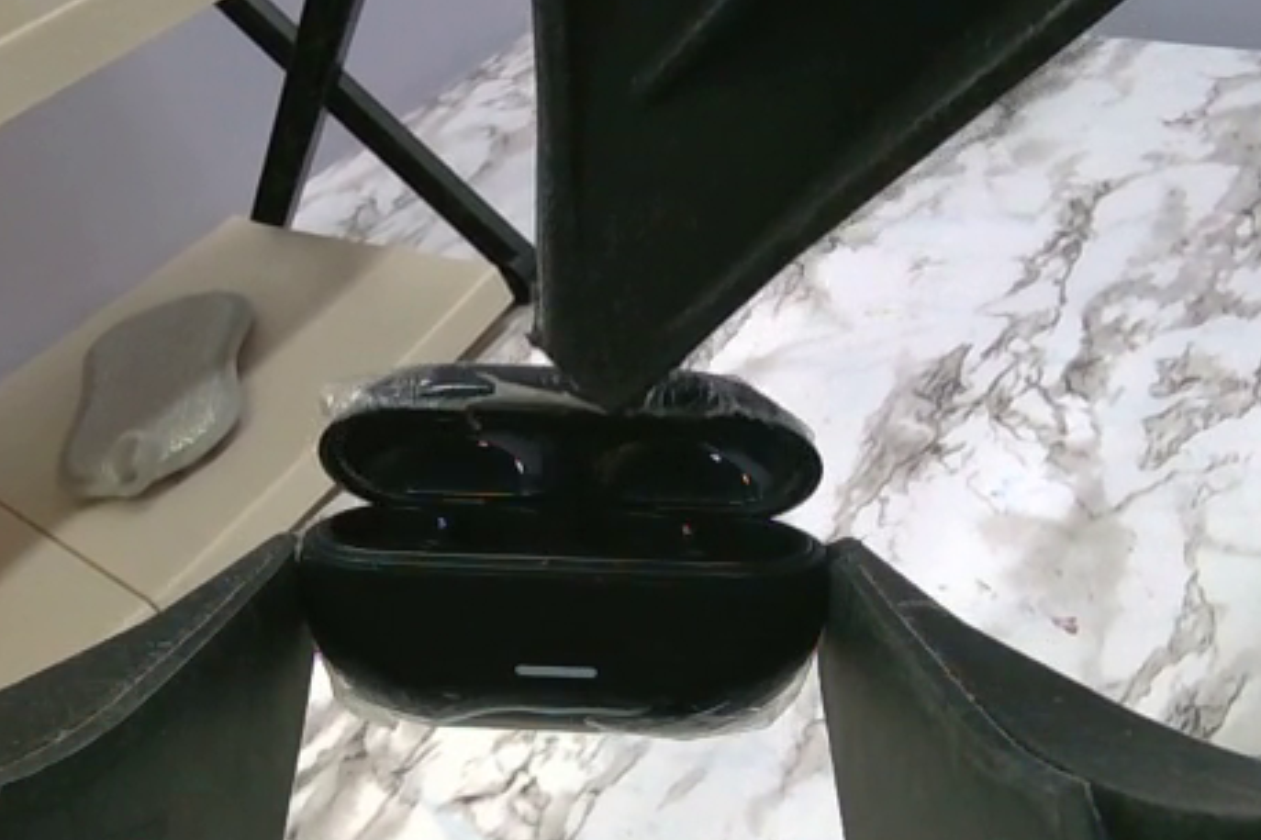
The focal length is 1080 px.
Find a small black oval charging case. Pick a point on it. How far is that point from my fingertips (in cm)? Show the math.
Where the fingertips would meet: at (569, 568), depth: about 14.9 cm
Small black oval charging case: at (557, 563), depth: about 12.9 cm
Forward = object depth - fingertip depth = 12.9 - 14.9 = -2.0 cm
Right of the fingertips: about -0.1 cm
Down from the fingertips: about -0.3 cm
Total distance = sqrt(forward^2 + right^2 + down^2) = sqrt((-2.0)^2 + (-0.1)^2 + (-0.3)^2) = 2.0 cm
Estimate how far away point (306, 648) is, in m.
0.14
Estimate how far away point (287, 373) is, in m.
0.54
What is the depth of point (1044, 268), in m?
0.50
